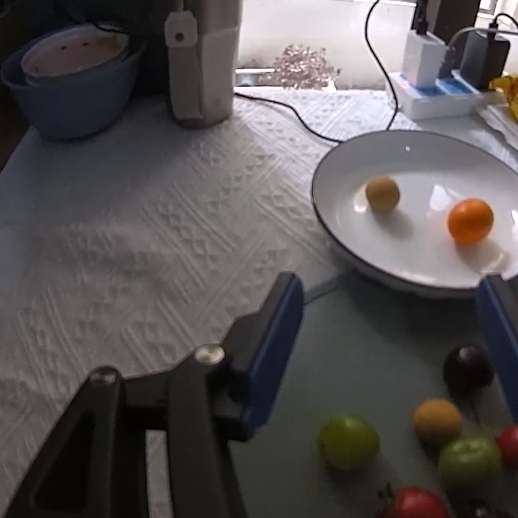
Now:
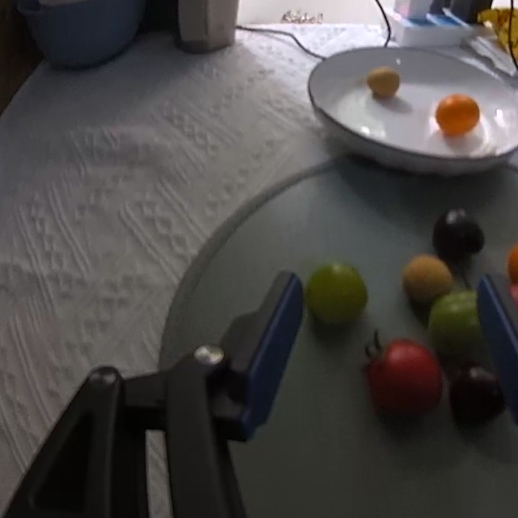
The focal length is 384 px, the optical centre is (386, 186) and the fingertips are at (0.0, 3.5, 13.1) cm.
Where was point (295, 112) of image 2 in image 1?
[297, 213]
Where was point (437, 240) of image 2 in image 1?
[447, 374]
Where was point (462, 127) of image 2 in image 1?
[475, 236]
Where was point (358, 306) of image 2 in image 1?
[370, 455]
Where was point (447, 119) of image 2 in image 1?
[459, 229]
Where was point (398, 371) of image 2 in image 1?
[409, 517]
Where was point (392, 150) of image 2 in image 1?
[401, 281]
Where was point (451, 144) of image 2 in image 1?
[463, 256]
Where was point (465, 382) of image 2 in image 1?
out of view
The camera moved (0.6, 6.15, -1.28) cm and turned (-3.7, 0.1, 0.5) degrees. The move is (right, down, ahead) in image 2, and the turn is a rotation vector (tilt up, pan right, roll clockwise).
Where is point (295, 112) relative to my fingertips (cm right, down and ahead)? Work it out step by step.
Same point in image 1: (297, 213)
Lens distortion: small
Without the rotation = (297, 213) rotated by (3.7, -0.1, -0.5) degrees = (297, 189)
Disparity in y = 189 - 112 = 77 px
Pixels from centre = 189 - 186 = 3 px
Depth = (focal length · move down - pixels from centre · move ahead) / disparity = (384 · 6.15 - 3 · (-1.28)) / 77 = (2361.6 - (-3.84)) / 77 = 2365.44 / 77 = 30.7 cm
Right of the camera ≈ -7.5 cm
Down from the camera ≈ -6.1 cm
From the fingertips = (right, down, depth) - fingertips = (-7.5, -6.1, 30.7) - (0.0, 3.5, 13.1) = (-7.5, -9.6, 17.6) cm
Is that point where the fingertips would close? no
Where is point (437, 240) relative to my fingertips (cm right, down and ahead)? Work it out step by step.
Same point in image 1: (447, 374)
Lens distortion: too large to triangulate
Depth ≈ 20.7 cm
Right of the camera = (x - centre x) · depth / focal length = (437 - 386) · 20.7 / 384 = 2.7 cm
Down from the camera = (y - centre y) · depth / focal length = (240 - 186) · 20.7 / 384 = 2.9 cm
From the fingertips = (right, down, depth) - fingertips = (2.7, 2.9, 20.7) - (0.0, 3.5, 13.1) = (2.7, -0.6, 7.6) cm
Is that point where the fingertips would close? no
